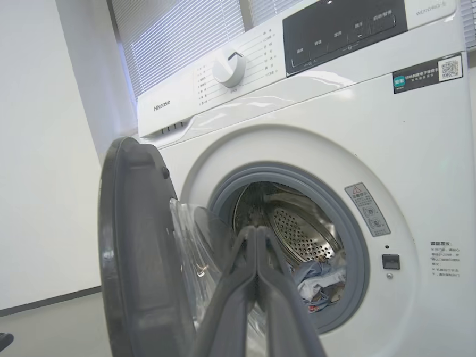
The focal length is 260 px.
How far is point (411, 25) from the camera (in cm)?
27.4
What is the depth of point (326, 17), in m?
0.32
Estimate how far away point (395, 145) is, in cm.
30.5
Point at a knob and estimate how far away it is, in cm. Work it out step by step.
Location: (230, 61)
Endpoints: (221, 83), (237, 52)
Size in the image = √((237 - 221)² + (83 - 52)²) = 35 px
Physical size ≈ 5.1 cm
Distance = focal length · physical size / size in the image = 260 · 5.1 / 35 = 37.9 cm
